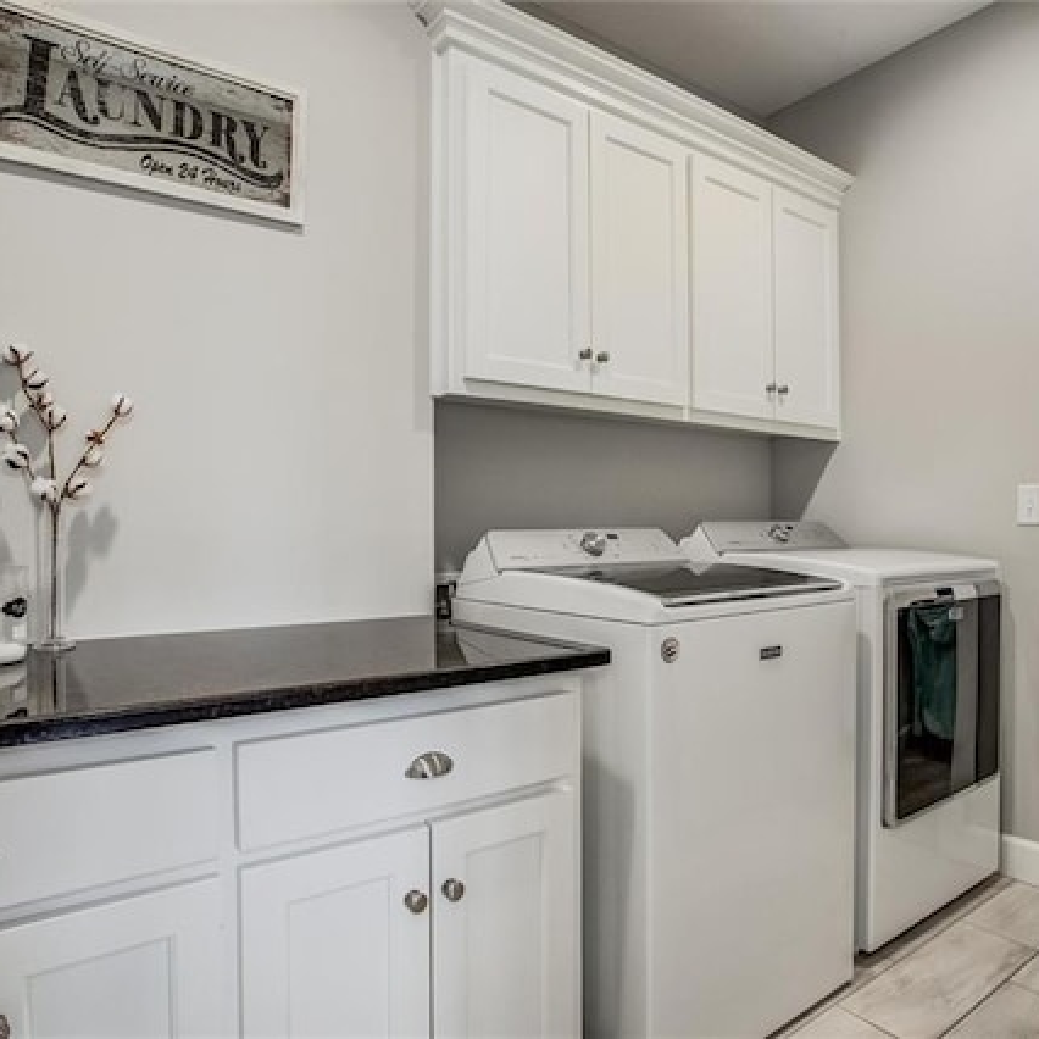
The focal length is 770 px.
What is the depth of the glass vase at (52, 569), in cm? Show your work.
Edge pixels: (44, 506), (51, 652)
Actual size ≈ 27.0 cm
Size in the image = √((51 − 44)² + (652 − 506)²) = 146 px
Distance from the camera = focal length × actual size ÷ size in the image = 770 × 27.0 ÷ 146 = 142.4 cm
